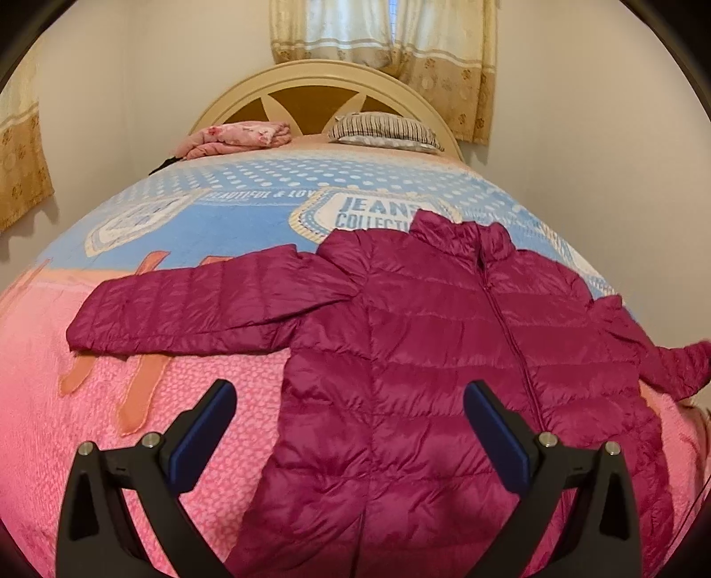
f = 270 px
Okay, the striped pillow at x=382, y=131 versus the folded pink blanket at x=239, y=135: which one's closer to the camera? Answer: the folded pink blanket
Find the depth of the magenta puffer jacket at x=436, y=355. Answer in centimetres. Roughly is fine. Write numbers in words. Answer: twenty-one centimetres
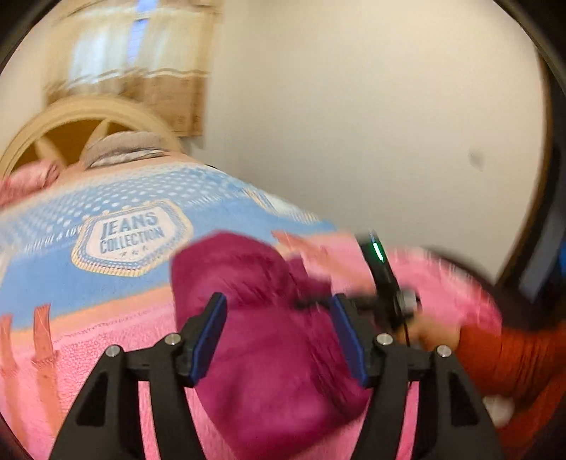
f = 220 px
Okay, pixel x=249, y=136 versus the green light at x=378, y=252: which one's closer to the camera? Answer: the green light at x=378, y=252
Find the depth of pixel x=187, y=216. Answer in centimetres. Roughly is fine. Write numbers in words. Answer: sixty centimetres
